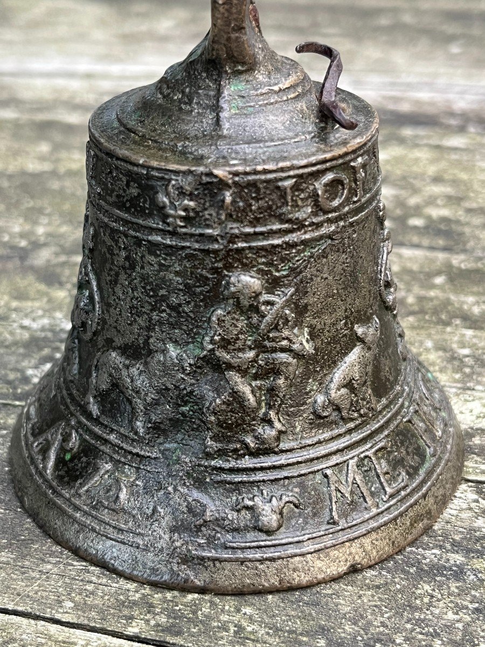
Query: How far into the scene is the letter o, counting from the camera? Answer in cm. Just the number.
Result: 18.7
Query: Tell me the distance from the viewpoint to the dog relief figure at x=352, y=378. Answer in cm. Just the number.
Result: 20.0
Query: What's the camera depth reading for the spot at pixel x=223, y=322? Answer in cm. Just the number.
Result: 19.0
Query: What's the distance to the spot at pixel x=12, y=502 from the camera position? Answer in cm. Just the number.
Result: 21.3
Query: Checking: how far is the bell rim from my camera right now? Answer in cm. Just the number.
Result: 19.2
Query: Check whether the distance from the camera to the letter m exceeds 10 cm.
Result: yes
